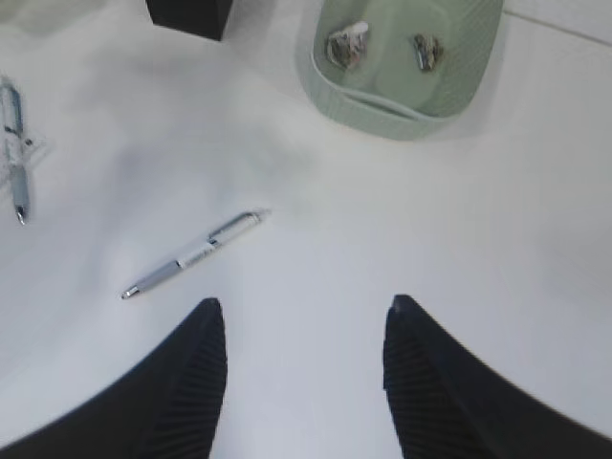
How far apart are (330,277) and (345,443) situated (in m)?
0.142

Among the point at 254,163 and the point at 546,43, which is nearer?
the point at 254,163

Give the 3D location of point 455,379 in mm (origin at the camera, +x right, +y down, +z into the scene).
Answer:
(25, 28, 80)

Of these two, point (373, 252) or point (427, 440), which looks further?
point (373, 252)

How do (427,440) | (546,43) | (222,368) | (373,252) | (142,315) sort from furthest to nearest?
(546,43)
(373,252)
(142,315)
(222,368)
(427,440)

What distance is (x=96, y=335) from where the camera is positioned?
0.408m

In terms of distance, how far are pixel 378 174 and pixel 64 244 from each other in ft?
0.982

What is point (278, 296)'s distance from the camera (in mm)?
432

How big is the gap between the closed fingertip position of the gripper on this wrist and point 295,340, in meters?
0.317

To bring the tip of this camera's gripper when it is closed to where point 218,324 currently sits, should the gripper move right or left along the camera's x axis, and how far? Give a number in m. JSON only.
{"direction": "left", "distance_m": 0.019}

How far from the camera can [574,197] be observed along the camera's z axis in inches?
19.12

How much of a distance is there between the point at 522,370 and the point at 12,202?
490mm

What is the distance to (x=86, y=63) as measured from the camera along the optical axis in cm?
46.7

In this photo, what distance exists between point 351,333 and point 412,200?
0.144 meters

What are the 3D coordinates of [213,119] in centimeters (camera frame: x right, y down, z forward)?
(-9.3, -9.2, 46.6)

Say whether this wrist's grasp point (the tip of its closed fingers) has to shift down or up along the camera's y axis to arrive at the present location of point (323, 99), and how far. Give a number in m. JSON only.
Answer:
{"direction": "up", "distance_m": 0.128}

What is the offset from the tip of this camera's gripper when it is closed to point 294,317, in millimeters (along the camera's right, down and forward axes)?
(-11, 72, 308)

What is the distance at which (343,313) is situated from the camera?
17.10 inches

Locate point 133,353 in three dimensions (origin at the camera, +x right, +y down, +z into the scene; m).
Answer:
(-0.151, 0.123, 0.408)

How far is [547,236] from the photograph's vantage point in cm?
47.3

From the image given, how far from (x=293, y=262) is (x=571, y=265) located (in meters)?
0.276

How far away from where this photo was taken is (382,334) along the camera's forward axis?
1.422 ft

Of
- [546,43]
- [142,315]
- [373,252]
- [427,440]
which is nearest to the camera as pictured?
[427,440]

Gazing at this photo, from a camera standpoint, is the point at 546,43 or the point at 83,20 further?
the point at 546,43

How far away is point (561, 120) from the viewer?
0.505 m

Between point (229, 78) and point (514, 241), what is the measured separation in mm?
330

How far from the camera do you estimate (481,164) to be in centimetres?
48.4
